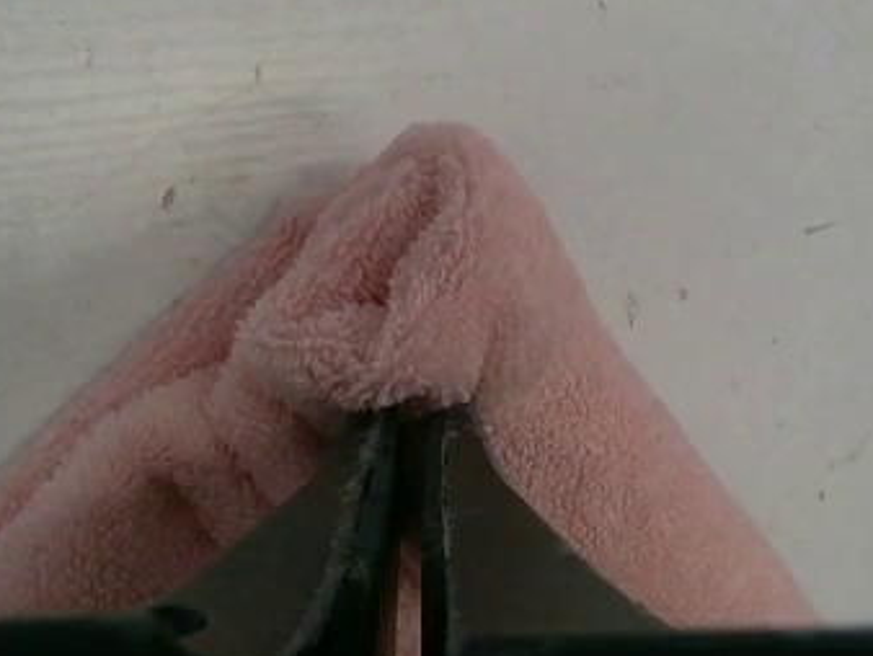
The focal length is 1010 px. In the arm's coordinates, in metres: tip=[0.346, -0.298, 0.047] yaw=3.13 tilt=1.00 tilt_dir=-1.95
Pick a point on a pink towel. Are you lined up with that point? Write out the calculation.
Pink towel: at (424, 287)
Spot straight below the gripper: (327, 392)
Gap right in the picture ≈ -0.003 m
Gap up in the picture ≈ 0.018 m
Picture right, in the arm's axes = (cos(yaw), sin(yaw)) = (cos(3.13), sin(3.13)) = (-1.000, 0.012)
Picture up, in the arm's axes = (-sin(yaw), cos(yaw)) = (-0.012, -1.000)
Move = gap right × picture right + gap up × picture up = -0.003 × (-1.000, 0.012) + 0.018 × (-0.012, -1.000) = (0.003, -0.018) m
Target = tip + move = (0.346, -0.298) + (0.003, -0.018) = (0.349, -0.316) m
Length of the move = √(0.003² + (-0.018)²) = 0.018 m
Lined up (within 0.02 m)? 0.018 < 0.02, so yes
